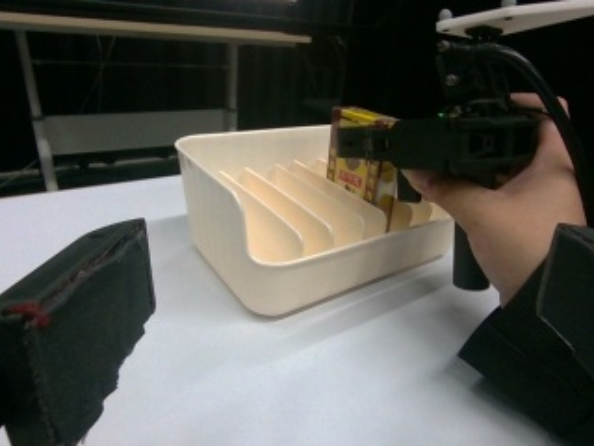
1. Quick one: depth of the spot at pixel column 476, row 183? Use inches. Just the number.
9.3
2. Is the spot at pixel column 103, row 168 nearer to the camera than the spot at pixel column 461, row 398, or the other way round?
spot at pixel column 461, row 398
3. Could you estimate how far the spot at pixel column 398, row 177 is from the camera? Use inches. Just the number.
10.9
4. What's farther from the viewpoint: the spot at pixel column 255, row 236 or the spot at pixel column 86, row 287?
spot at pixel column 255, row 236
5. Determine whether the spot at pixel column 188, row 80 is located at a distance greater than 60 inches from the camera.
Yes.
